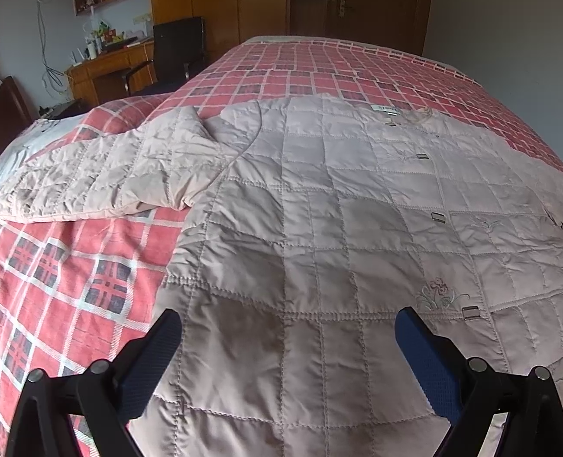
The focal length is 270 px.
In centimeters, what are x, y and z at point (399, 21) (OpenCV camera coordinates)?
(108.3, -196.4, 176.4)

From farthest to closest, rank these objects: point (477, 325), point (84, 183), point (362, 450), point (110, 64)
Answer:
point (110, 64)
point (84, 183)
point (477, 325)
point (362, 450)

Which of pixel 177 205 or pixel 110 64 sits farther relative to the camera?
pixel 110 64

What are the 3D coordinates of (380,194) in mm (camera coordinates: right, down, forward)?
(89, -31, 229)

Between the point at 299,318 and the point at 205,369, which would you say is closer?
the point at 205,369

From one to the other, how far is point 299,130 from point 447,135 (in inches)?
9.08

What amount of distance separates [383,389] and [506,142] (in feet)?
1.560

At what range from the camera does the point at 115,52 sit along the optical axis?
1623mm

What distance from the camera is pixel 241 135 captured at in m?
0.293

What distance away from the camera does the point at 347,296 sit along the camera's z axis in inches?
6.25

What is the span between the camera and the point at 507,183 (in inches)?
10.13

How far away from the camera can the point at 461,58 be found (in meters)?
1.321

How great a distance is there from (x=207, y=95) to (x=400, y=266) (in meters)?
0.429

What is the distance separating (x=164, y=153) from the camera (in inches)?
10.22

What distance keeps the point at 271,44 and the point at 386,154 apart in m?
0.766

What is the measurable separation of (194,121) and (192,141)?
0.042 meters

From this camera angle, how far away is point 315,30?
1.688 metres

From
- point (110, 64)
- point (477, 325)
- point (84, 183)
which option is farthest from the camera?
point (110, 64)

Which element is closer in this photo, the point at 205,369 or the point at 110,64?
the point at 205,369

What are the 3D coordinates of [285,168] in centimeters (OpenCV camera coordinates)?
(0.3, -5.6, 24.8)

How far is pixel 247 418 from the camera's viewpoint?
4.30 inches

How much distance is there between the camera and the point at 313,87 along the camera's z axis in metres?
0.445

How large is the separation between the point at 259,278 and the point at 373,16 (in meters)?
2.691
